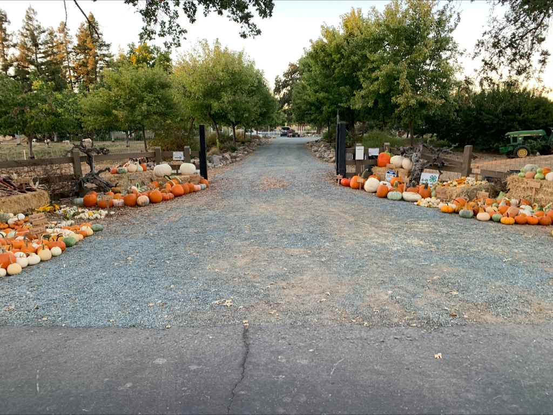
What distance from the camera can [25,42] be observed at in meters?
50.5

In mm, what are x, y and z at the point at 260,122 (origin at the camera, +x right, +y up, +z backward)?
(-1560, 8331, -35906)

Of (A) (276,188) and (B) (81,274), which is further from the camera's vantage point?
(A) (276,188)

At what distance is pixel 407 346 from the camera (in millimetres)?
3006

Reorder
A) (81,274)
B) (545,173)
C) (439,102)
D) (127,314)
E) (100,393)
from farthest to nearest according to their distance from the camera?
(439,102) > (545,173) > (81,274) > (127,314) > (100,393)

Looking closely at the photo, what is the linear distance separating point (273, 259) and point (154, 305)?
1.86 meters

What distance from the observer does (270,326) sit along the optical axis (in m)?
3.36

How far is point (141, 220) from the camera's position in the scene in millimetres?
7797

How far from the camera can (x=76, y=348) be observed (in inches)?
120

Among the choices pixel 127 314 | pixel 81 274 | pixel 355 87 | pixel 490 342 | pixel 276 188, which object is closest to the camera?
pixel 490 342

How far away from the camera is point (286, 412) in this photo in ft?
7.54

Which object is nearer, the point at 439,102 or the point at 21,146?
the point at 439,102

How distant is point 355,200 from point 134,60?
1479 inches

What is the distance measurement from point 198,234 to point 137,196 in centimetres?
359

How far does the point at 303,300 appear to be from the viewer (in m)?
3.84

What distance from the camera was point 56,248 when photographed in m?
5.41

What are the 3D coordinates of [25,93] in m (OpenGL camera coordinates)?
(-15.25, 6.91, -22.28)

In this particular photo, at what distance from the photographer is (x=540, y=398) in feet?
7.82

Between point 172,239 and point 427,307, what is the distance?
4.23m

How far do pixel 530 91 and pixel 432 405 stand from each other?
25.7 metres

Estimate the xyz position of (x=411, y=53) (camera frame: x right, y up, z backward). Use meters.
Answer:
(6.30, 7.18, -17.06)

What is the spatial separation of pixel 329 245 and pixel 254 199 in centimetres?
437

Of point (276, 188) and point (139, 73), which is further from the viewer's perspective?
point (139, 73)
